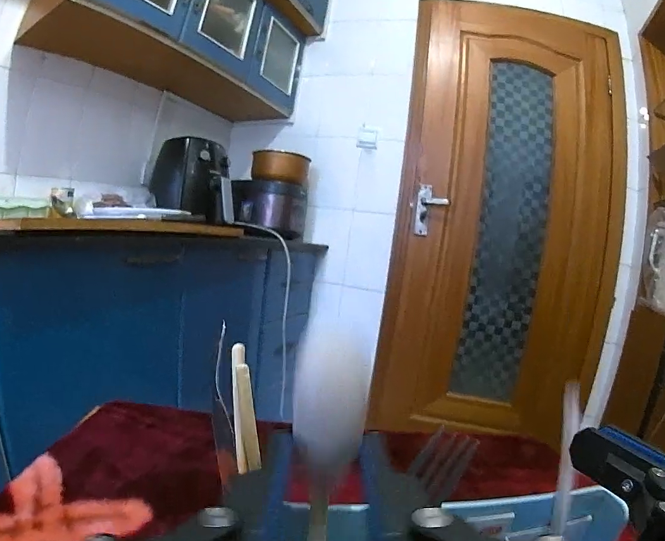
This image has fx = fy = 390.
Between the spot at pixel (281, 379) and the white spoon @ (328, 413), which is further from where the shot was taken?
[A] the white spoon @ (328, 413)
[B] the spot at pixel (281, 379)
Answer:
[B] the spot at pixel (281, 379)
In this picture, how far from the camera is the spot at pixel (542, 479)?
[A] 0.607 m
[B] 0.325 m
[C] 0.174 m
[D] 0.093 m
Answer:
[B] 0.325 m
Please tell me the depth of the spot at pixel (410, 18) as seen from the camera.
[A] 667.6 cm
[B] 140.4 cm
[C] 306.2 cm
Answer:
[B] 140.4 cm
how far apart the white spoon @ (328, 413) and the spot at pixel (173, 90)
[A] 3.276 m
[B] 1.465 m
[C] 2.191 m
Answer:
[B] 1.465 m
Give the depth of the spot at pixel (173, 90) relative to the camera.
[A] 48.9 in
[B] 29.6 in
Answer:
[A] 48.9 in
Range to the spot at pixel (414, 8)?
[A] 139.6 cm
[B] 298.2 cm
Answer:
[A] 139.6 cm
